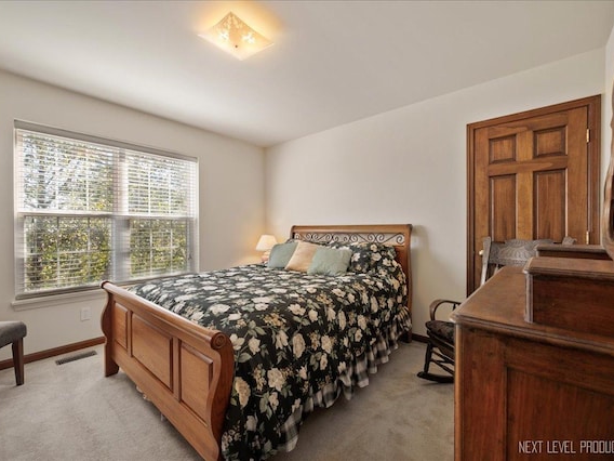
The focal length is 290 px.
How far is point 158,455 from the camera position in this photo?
60.1 inches

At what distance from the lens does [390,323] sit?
8.79ft

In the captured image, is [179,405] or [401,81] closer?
[179,405]

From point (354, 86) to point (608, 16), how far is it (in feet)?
5.62

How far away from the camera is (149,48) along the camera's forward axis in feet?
6.93

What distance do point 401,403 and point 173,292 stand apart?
1.76 meters

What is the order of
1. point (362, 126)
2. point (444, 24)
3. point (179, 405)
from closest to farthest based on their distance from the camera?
point (179, 405) < point (444, 24) < point (362, 126)

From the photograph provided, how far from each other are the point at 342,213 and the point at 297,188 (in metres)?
0.89

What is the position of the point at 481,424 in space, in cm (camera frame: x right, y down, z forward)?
(40, 44, 67)

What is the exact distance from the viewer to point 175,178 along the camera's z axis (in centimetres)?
363

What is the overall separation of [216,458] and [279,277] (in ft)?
5.05

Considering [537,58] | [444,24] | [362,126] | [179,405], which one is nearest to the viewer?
[179,405]

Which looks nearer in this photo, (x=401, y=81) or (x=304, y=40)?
(x=304, y=40)

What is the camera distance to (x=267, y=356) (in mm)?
1429

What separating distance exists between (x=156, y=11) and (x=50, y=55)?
1145mm

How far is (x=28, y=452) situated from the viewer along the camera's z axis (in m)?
1.53

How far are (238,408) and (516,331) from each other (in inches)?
45.4

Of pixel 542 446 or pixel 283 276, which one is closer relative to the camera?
pixel 542 446

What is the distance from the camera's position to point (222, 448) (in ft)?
4.15

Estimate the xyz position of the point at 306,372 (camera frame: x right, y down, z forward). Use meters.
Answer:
(-0.01, 0.82, 1.66)

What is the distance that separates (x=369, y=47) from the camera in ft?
7.07

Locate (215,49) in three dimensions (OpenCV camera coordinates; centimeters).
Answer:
(-69, -137, 215)

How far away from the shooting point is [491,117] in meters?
2.71
